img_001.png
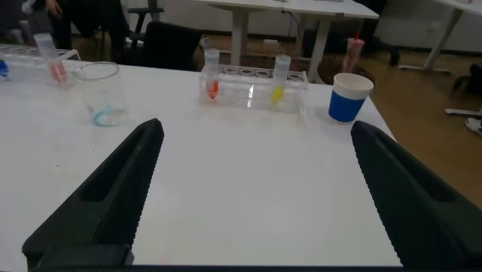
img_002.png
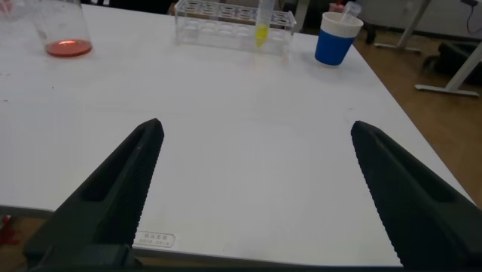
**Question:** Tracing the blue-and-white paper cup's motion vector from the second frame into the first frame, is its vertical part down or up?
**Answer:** down

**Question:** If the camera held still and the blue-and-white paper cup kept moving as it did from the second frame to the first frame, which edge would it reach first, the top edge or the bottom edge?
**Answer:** the bottom edge

